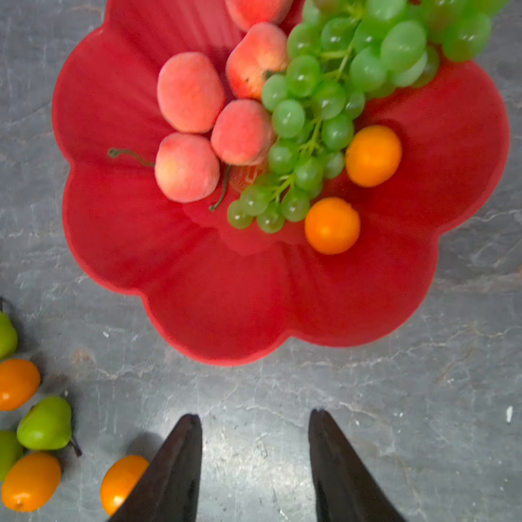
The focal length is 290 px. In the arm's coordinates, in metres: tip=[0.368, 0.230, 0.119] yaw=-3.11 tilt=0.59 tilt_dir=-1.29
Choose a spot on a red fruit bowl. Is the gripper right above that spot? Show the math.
Red fruit bowl: pixel (229, 306)
Spot straight below the gripper: (281, 357)
Offset right in the picture ≈ -0.030 m
Offset up in the picture ≈ 0.033 m
Picture right, in the arm's axes = (cos(yaw), sin(yaw)) = (cos(-3.11), sin(-3.11)) = (-1.000, -0.032)
Picture up, in the arm's axes = (-sin(yaw), cos(yaw)) = (0.032, -1.000)
Move = offset right * picture right + offset up * picture up = -0.030 * (-1.000, -0.032) + 0.033 * (0.032, -1.000) = (0.031, -0.032) m
New position = tip + move = (0.368, 0.230) + (0.031, -0.032) = (0.399, 0.198) m
Length of the move = sqrt(0.031^2 + (-0.032)^2) = 0.045 m
Lined up (within 0.02 m)? 0.045 >= 0.02, so no
